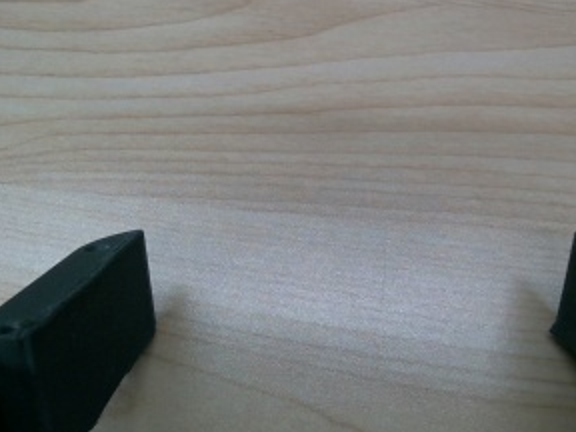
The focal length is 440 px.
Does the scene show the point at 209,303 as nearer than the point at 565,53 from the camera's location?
Yes

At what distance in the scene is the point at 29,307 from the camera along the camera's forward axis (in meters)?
0.063

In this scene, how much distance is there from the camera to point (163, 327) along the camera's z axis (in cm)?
9.9

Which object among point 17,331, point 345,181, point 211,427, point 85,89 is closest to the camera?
point 17,331

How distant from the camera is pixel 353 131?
0.122m

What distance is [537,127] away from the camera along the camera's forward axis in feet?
0.389

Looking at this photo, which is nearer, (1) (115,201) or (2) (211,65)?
(1) (115,201)

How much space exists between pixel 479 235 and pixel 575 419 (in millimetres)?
44

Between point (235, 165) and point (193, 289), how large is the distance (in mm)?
35

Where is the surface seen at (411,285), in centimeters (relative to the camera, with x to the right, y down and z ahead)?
(2.9, 1.6, 10.0)

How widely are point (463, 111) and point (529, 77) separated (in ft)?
0.086

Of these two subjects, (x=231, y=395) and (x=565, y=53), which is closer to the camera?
(x=231, y=395)

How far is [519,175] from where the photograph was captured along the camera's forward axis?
0.366 ft

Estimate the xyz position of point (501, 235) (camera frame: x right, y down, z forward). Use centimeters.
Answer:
(5.3, 0.5, 10.4)

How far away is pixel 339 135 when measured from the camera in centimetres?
12.1

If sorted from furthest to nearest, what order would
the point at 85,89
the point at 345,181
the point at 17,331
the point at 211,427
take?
1. the point at 85,89
2. the point at 345,181
3. the point at 211,427
4. the point at 17,331

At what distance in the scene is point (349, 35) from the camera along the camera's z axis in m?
0.140

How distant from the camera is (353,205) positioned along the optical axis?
111 millimetres

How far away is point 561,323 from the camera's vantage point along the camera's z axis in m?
0.090

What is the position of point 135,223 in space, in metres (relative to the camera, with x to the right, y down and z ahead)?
(-0.038, 0.002, 0.113)

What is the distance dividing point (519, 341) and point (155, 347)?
8.0 cm

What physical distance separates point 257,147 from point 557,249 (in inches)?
3.20

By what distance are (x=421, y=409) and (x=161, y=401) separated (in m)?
0.054
